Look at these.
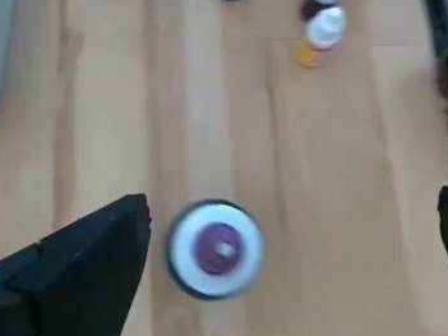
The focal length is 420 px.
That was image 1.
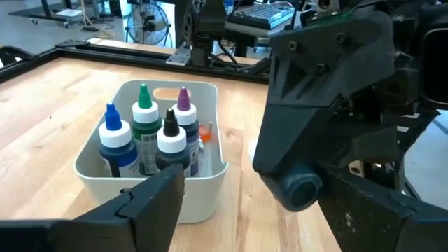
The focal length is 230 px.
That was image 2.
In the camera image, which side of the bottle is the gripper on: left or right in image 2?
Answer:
right
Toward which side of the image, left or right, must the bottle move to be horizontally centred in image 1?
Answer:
left
